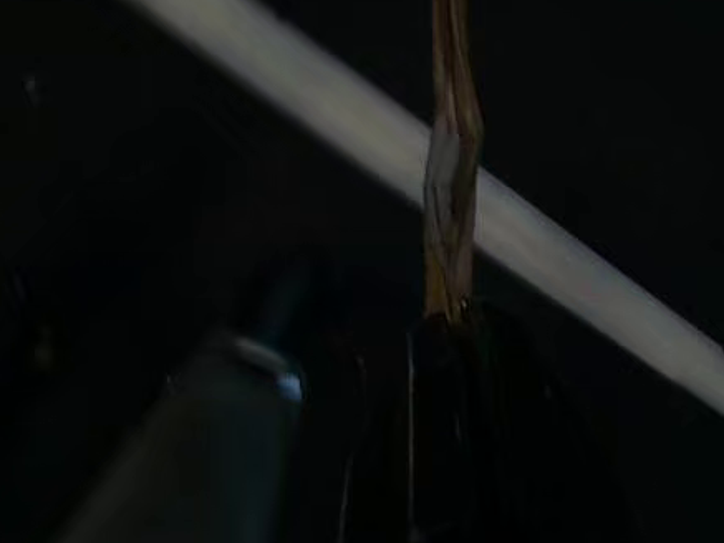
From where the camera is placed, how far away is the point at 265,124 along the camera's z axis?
647 millimetres

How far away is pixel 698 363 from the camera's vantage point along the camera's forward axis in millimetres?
735

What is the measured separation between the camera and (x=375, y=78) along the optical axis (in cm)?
65.3

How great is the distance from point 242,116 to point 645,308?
47.0cm

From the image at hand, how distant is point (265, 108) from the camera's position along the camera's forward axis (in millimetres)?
646

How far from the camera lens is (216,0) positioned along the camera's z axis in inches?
25.28

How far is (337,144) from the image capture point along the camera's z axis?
0.653m

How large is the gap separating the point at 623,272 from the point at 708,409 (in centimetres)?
19.5

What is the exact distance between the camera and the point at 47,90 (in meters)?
0.641

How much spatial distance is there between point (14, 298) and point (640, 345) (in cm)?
63.7

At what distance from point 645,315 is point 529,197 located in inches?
7.34

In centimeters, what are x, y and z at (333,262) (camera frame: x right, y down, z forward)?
(-2.7, -1.0, 65.9)

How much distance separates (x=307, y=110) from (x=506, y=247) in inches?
9.66

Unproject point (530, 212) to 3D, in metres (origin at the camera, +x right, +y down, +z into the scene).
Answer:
(0.178, -0.062, 0.692)

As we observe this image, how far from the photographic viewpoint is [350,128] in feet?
2.154

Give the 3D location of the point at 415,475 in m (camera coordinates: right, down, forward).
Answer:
(0.006, 0.021, 0.071)

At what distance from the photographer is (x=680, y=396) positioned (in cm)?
73.8
